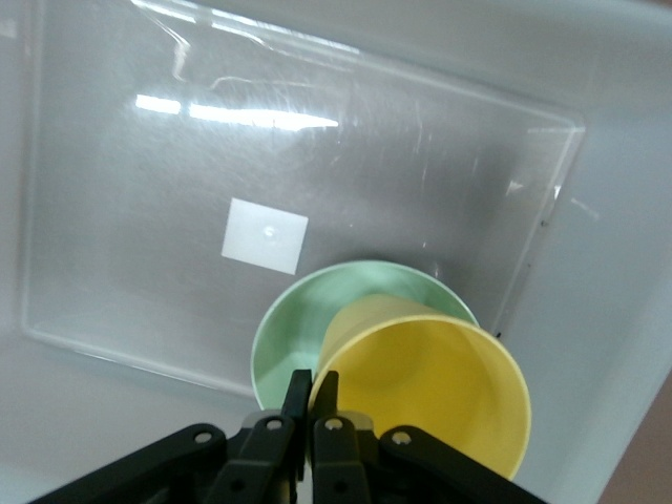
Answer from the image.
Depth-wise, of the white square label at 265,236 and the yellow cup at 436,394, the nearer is the yellow cup.
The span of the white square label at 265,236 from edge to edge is 46mm.
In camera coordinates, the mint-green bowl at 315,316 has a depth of 225mm.
